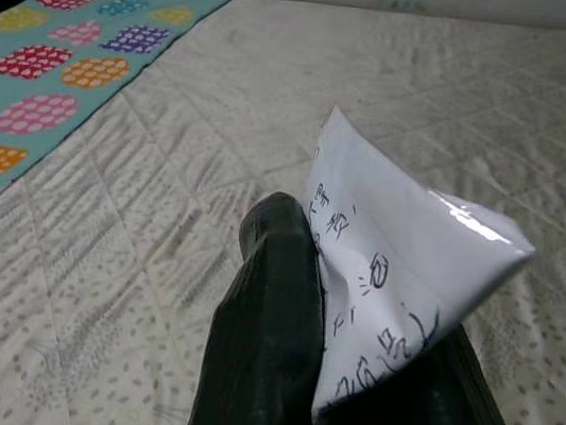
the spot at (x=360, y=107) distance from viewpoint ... 76.6 centimeters.
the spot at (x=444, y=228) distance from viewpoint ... 6.3 centimeters.
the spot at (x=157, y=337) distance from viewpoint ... 42.9 centimeters.
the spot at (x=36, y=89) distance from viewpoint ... 80.9 centimeters.
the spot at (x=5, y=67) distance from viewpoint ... 87.1 centimeters.
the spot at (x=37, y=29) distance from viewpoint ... 100.9 centimeters.
